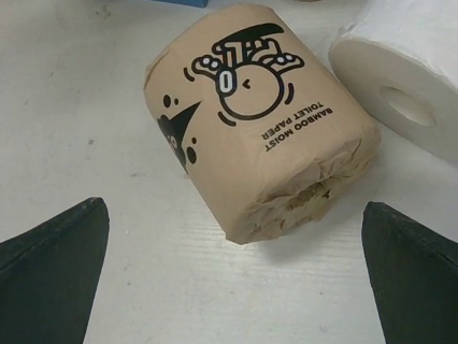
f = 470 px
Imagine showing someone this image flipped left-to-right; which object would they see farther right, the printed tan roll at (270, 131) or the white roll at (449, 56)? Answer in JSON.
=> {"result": "the printed tan roll"}
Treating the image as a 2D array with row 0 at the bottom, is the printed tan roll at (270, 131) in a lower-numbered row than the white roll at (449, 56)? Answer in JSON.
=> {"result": "yes"}
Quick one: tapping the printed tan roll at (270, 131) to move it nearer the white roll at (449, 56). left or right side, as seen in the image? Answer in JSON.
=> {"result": "left"}
